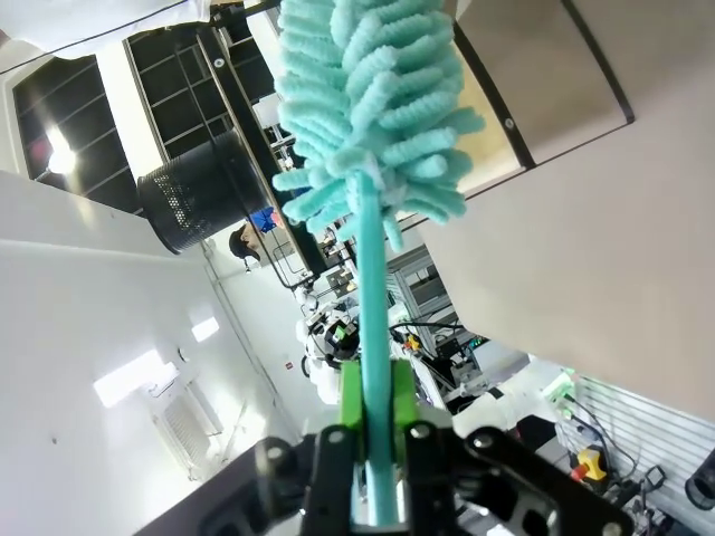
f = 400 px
Between the point at [91, 501] and the duster at pixel [369, 102], which is at greater depth?
A. the duster at pixel [369, 102] B. the point at [91, 501]
Answer: B.
Calculate the distance from the point at [593, 374] to the duster at pixel [369, 102].
A. 63 cm B. 30 cm C. 14 cm
Answer: A.
From this vantage point, how far off is the point at [618, 123]?
A. 33 cm B. 136 cm C. 67 cm D. 278 cm
Answer: A.
camera to the point at [593, 374] distance pls
A. 121 cm B. 57 cm
Answer: B.
Find out if the point at [379, 418] is farther than 6 cm from the camera
A. Yes B. No
Answer: A.
Am I right that the point at [136, 156] is closer to the camera than the point at [487, 203], or not?
A. No B. Yes
Answer: A.
Please report the distance between the lens and the point at [255, 472].
A. 5 cm B. 9 cm
Answer: B.
